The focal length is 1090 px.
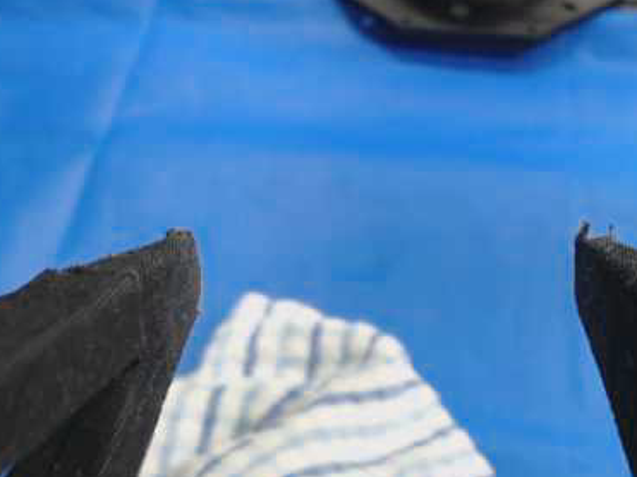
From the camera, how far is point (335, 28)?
0.704 meters

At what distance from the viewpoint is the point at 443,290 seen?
0.520 m

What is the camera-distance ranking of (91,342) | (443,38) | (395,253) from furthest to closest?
(443,38) > (395,253) > (91,342)

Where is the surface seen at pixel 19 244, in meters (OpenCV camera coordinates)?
(-0.147, 0.003, 0.545)

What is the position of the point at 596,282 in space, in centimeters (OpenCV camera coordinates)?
(3.9, 0.6, 15.1)

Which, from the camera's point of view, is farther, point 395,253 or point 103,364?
point 395,253

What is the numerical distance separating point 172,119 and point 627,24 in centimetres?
30.3

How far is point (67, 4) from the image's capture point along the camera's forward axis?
2.379ft

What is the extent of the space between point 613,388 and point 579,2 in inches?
23.73

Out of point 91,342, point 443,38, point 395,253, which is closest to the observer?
point 91,342

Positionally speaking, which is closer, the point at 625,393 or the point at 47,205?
the point at 625,393

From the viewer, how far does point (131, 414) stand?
0.141 metres

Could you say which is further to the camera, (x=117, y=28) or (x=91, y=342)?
(x=117, y=28)

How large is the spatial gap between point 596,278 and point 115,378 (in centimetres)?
6.7

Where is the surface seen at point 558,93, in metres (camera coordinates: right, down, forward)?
(0.144, -0.087, 0.651)

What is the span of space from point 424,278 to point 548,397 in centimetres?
8.8

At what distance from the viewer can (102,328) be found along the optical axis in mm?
125

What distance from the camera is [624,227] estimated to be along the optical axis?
0.556 m

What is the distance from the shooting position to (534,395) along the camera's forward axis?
472 millimetres

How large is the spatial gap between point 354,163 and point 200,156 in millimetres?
84

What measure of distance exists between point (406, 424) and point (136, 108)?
297 millimetres

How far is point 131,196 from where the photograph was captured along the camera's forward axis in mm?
573

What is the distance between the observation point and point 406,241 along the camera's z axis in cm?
54.7
